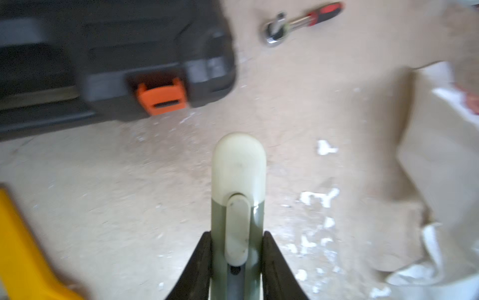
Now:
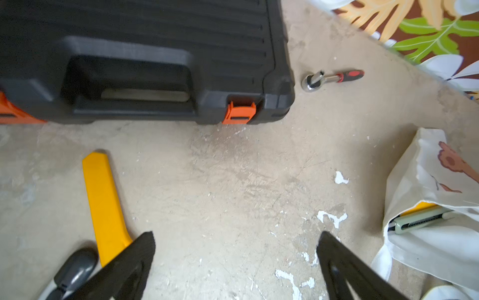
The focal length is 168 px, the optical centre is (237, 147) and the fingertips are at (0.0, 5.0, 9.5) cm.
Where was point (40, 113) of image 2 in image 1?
out of view
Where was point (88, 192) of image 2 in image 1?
out of view
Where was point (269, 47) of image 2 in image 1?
out of view
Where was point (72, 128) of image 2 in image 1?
out of view
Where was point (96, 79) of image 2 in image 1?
out of view
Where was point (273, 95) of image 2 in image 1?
[198, 61]
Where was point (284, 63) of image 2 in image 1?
[209, 9]
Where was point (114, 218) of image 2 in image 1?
[27, 266]
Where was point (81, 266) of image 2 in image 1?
out of view
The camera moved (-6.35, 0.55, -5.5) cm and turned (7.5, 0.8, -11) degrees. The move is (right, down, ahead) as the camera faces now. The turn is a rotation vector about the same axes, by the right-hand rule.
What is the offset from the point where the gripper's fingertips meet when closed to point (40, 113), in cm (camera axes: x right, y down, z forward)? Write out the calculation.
Match in image 1: out of view, so can't triangulate
Depth by eye ≈ 15.1 cm
Right of the camera ≈ -17.8 cm
Down from the camera ≈ -2.8 cm
From the fingertips = (right, down, depth) − fingertips = (-17.8, -2.8, 15.1) − (0.0, 5.0, 9.5) = (-17.8, -7.8, 5.6) cm
Between the fingers? no
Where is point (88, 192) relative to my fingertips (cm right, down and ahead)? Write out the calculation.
Match in image 1: out of view, so can't triangulate
Depth by eye ≈ 18.4 cm
Right of the camera ≈ -16.4 cm
Down from the camera ≈ 4.6 cm
From the fingertips = (right, down, depth) − fingertips = (-16.4, 4.6, 18.4) − (0.0, 5.0, 9.5) = (-16.4, -0.4, 8.9) cm
Between the fingers? no
